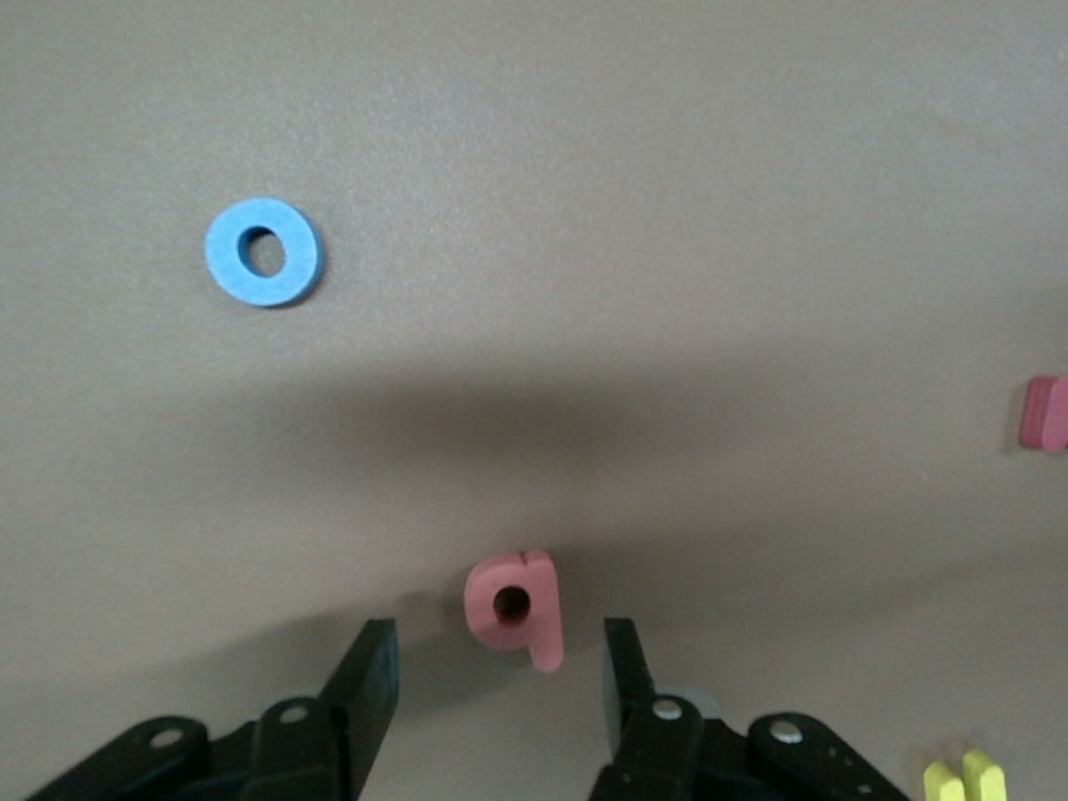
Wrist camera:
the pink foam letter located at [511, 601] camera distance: 18 cm.
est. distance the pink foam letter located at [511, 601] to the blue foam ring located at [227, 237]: 12 cm.
